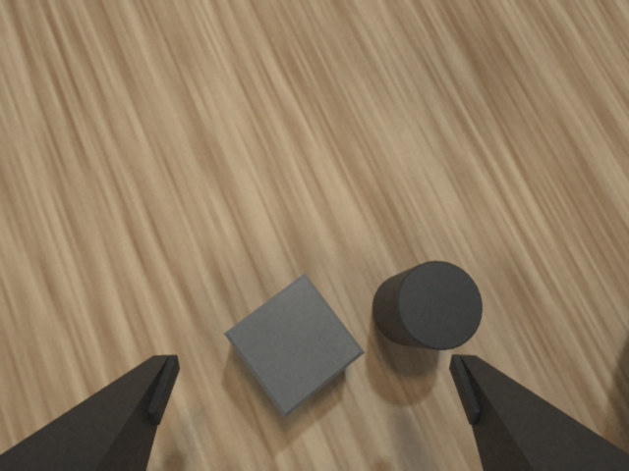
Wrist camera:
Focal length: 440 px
The cylinder near (428, 306) and pixel (90, 250) are 0.130 m apart.
Measured from the camera, the farther of the cube near (294, 344) and pixel (53, 237) is pixel (53, 237).
The picture puts pixel (228, 354) at a depth of 0.170 m.
